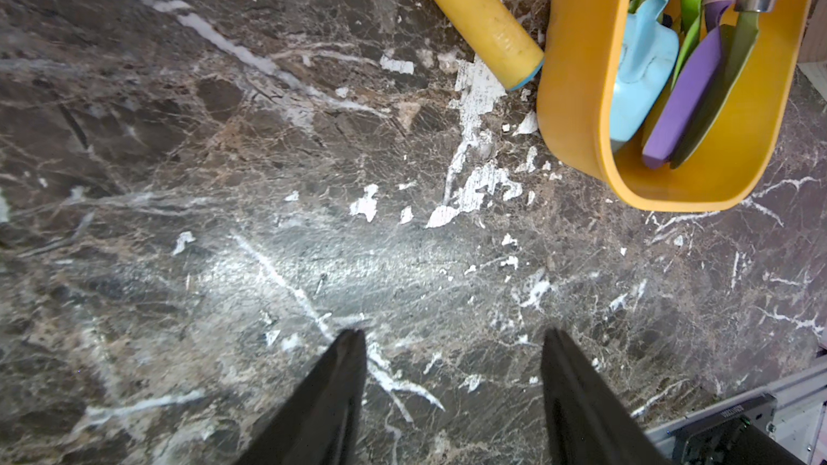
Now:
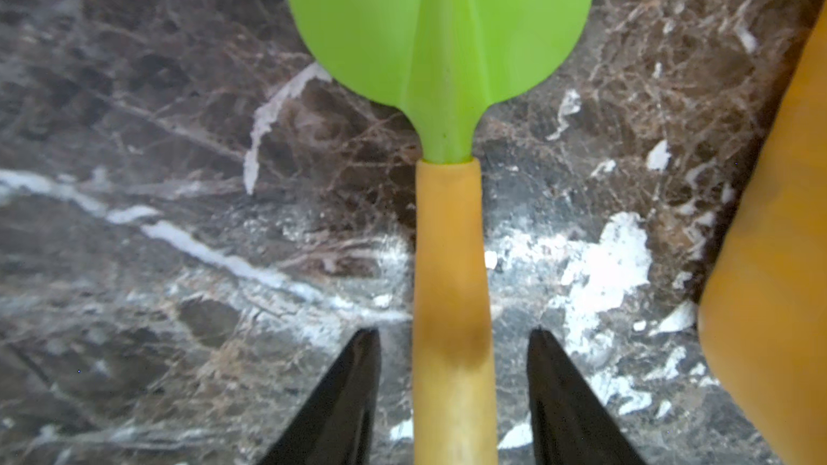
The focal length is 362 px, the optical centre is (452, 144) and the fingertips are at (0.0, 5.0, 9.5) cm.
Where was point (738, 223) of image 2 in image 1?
[548, 46]
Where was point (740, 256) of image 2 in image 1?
[554, 58]
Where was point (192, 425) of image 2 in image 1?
[199, 193]
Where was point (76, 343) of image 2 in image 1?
[114, 109]
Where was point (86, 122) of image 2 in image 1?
out of view
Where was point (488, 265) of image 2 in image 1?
[409, 71]
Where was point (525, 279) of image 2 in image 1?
[432, 84]
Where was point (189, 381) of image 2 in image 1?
[200, 150]
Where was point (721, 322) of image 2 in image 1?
[553, 111]
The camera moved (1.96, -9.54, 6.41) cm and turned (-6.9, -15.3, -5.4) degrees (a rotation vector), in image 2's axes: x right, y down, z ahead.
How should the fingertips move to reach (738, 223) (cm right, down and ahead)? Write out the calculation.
In image 1: (548, 46)
Lens distortion: small
Without the rotation = (548, 46) rotated by (6.9, 15.3, 5.4) degrees = (683, -2)
Parallax in y = -2 - 223 = -225 px
Pixels from centre = -2 - 144 = -146 px
Depth = (focal length * move down - pixels from centre * move ahead) / parallax = (362 * (-9.54) - (-146) * 6.41) / (-225) = (-3453.48 - (-935.86)) / (-225) = -2517.62 / (-225) = 11.2 cm
Right of the camera: about 8.9 cm
Down from the camera: about 2.3 cm
Offset = (right, down, depth) - fingertips = (8.9, 2.3, 11.2) - (0.0, 5.0, 9.5) = (8.9, -2.7, 1.7) cm
Would the fingertips close on that exact spot? no
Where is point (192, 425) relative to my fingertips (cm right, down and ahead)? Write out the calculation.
In image 1: (199, 193)
Lens distortion: small
Without the rotation = (199, 193) rotated by (6.9, 15.3, 5.4) degrees = (323, 129)
Parallax in y = 129 - 425 = -296 px
Pixels from centre = 129 - 144 = -15 px
Depth = (focal length * move down - pixels from centre * move ahead) / parallax = (362 * (-9.54) - (-15) * 6.41) / (-296) = (-3453.48 - (-96.15)) / (-296) = -3357.33 / (-296) = 11.3 cm
Right of the camera: about -8.2 cm
Down from the camera: about 8.3 cm
Offset = (right, down, depth) - fingertips = (-8.2, 8.3, 11.3) - (0.0, 5.0, 9.5) = (-8.2, 3.3, 1.8) cm
Would the fingertips close on that exact spot? no
